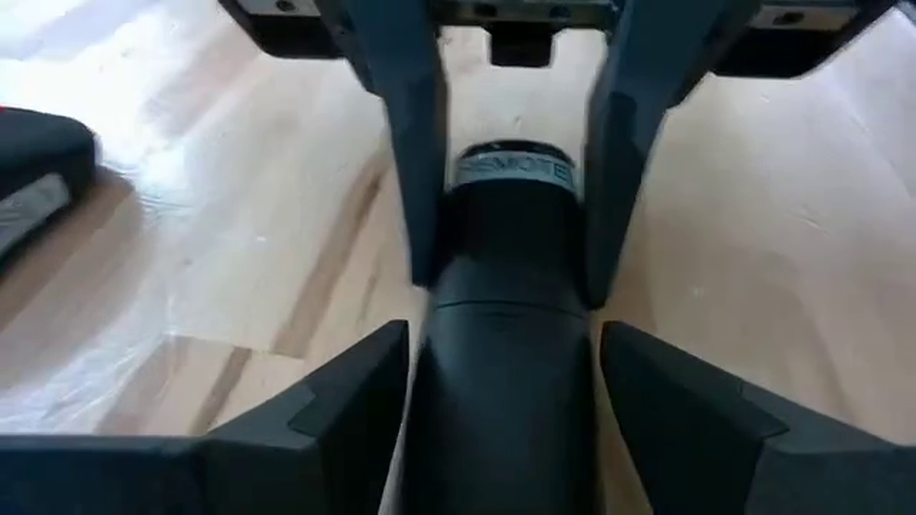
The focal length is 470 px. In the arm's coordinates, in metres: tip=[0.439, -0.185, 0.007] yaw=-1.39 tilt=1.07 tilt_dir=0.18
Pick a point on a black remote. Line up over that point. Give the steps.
Black remote: at (504, 329)
Going straight down, the gripper lands at: (504, 342)
Gap right in the picture ~ -0.001 m
Gap up in the picture ~ -0.003 m
Picture right, in the arm's axes = (cos(yaw), sin(yaw)) = (cos(-1.39), sin(-1.39)) = (0.180, -0.984)
Picture up, in the arm's axes = (-sin(yaw), cos(yaw)) = (0.984, 0.180)
Move = gap right * picture right + gap up * picture up = -0.001 * (0.180, -0.984) + (-0.003) * (0.984, 0.180) = (-0.003, 0.000) m
Target = tip + move = (0.439, -0.185) + (-0.003, 0.000) = (0.436, -0.185) m
Length of the move = sqrt((-0.003)**2 + 0.000**2) = 0.003 m
Lined up before the move (within 0.02 m)? 0.003 < 0.02, so yes
